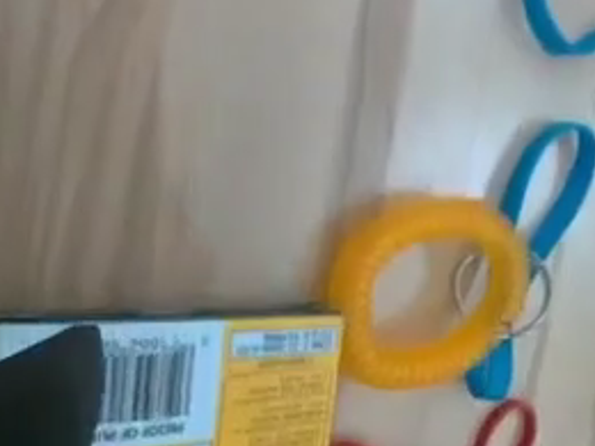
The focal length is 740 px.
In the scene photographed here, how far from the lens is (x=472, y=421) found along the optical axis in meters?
0.201

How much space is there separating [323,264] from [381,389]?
0.038m

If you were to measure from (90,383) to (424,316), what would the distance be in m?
0.100

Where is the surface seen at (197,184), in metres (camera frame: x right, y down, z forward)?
(-0.019, -0.008, 0.145)

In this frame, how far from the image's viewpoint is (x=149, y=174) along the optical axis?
13.9 cm

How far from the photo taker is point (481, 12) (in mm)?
181

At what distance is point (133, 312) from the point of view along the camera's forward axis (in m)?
0.141

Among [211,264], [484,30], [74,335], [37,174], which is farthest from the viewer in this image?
[484,30]

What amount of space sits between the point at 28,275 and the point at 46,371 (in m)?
0.046

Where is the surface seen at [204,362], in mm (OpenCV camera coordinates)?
(-17, 26, 140)

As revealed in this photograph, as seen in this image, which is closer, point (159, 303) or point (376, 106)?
point (159, 303)

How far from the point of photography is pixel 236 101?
5.79 inches

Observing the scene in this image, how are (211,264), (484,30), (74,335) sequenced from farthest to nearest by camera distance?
1. (484,30)
2. (211,264)
3. (74,335)

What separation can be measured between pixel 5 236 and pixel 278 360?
0.057 m

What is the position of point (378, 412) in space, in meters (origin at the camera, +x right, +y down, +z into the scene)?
(0.020, 0.046, 0.180)

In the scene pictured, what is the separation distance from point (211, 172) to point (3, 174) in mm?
39

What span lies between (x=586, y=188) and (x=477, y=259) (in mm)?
47

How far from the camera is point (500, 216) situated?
183 mm

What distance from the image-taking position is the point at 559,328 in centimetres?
21.8

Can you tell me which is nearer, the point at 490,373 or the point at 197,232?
the point at 197,232

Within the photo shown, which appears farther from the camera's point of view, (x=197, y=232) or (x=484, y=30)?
(x=484, y=30)

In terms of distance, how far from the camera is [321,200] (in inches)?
6.38

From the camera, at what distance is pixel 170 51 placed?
0.138 meters
